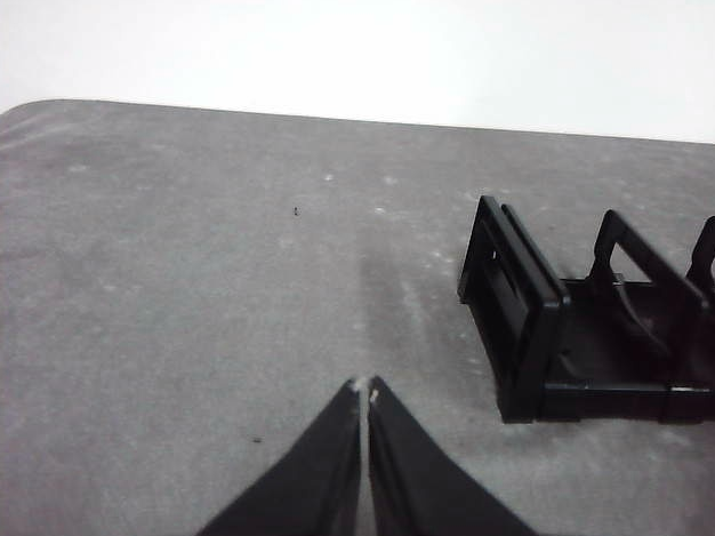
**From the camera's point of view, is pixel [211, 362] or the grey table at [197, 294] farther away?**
That would be the grey table at [197, 294].

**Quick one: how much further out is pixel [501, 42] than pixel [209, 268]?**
My estimate is 27.6 cm.

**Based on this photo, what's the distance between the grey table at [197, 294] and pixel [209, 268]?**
Roughly 3.3 cm.

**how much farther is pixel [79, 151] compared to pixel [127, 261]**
The gap is 16.4 cm.

